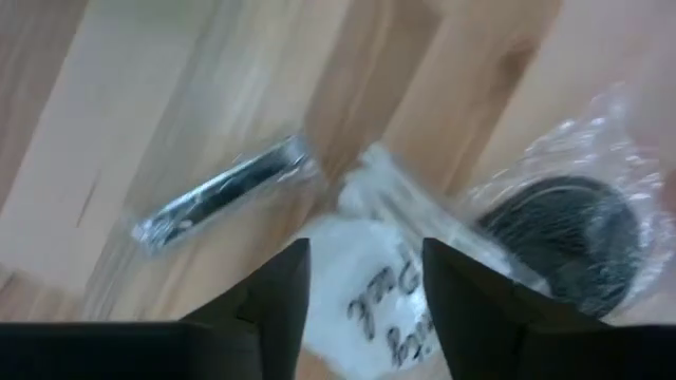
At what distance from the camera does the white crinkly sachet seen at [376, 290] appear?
13.2 cm
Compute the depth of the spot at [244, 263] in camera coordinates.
15.4 cm
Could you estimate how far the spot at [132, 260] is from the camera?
15.1 cm
